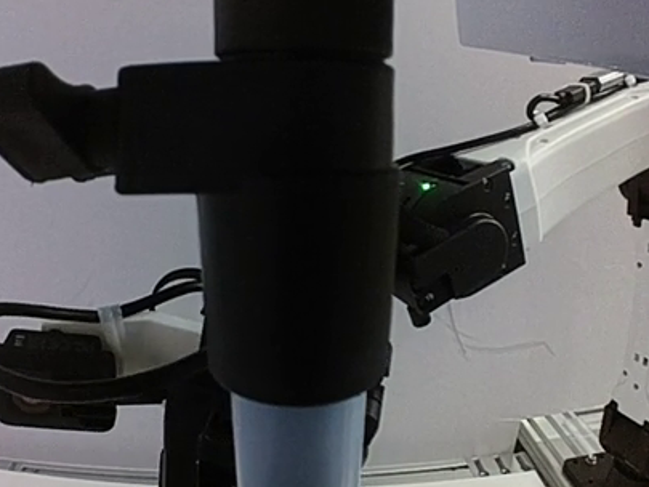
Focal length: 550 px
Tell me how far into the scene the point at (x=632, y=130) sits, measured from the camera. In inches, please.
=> 11.9 in.
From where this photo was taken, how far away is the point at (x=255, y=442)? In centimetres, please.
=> 6.9 cm.
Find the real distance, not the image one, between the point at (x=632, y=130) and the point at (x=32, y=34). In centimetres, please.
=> 53.8 cm.
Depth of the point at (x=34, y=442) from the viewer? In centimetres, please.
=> 59.3 cm.
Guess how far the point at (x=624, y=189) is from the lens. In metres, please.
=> 0.408 m.
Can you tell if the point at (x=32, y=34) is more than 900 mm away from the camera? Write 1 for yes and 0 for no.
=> 0
